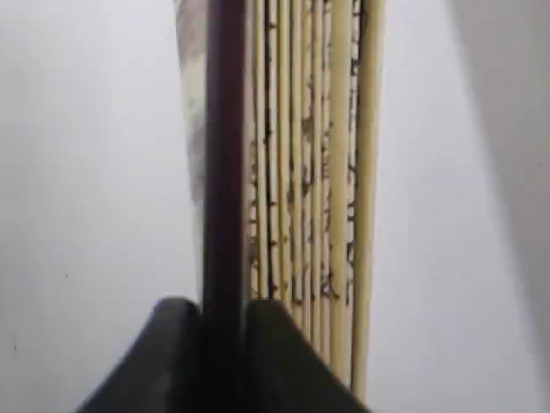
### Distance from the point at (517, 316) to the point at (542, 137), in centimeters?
4.7 centimeters

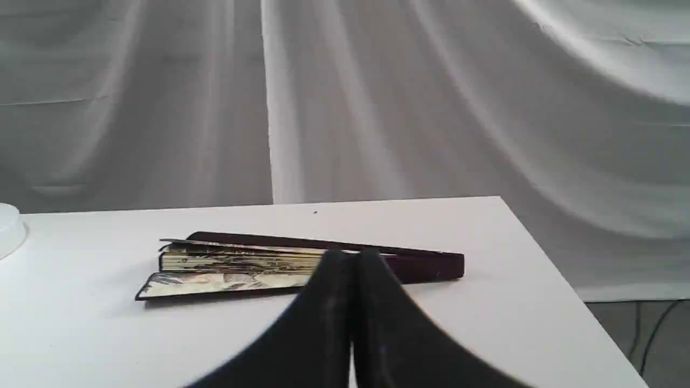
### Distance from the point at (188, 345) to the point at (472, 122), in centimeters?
112.3 centimeters

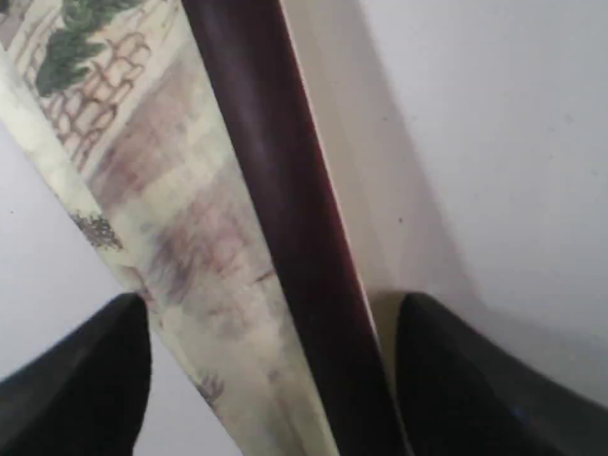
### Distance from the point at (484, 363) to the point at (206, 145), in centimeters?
7.8 centimeters

